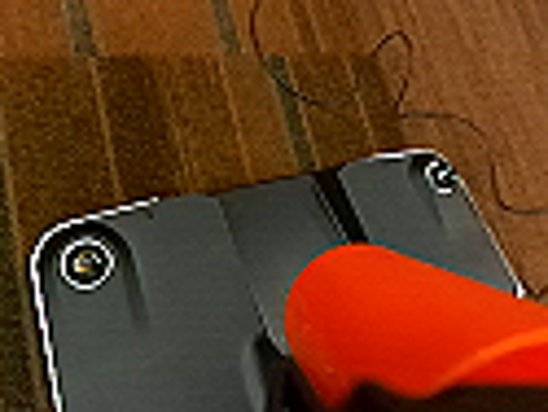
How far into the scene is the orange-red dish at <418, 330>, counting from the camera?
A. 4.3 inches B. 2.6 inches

A

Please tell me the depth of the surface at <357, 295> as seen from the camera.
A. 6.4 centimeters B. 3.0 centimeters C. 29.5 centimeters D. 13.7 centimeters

D

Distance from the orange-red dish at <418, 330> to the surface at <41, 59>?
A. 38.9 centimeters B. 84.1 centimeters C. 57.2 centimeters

B

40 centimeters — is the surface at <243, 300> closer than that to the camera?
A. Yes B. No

B

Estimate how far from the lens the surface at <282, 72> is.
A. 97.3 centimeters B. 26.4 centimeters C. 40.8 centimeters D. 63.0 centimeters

A

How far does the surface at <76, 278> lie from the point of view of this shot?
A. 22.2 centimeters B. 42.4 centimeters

B

